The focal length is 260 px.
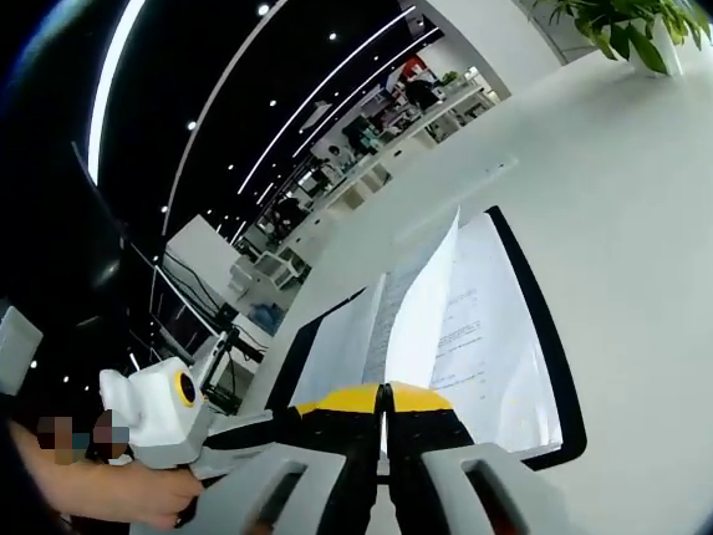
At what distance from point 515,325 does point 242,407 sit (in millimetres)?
633

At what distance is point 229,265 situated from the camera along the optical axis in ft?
14.040

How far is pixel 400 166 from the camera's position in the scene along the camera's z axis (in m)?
2.257

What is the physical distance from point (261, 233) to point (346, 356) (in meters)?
5.393

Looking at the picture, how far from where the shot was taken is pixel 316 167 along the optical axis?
18.798ft

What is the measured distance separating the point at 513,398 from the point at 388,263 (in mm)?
357

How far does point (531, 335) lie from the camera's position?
6.09 inches

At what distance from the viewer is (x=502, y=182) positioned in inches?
14.01

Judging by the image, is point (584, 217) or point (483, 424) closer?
point (483, 424)

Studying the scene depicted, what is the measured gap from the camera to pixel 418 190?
2.160 ft

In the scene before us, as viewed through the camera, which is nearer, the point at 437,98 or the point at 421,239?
the point at 421,239

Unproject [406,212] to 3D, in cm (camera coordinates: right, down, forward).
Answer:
(11.7, -13.2, 60.8)

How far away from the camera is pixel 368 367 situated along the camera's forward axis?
0.280m

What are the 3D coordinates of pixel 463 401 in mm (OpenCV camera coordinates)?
(76, 97, 161)

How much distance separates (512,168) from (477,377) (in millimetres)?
353

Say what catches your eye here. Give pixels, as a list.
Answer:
- sheet (417, 302)

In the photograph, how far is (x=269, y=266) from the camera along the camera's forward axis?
3.383 m

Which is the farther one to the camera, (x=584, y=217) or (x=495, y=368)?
(x=584, y=217)
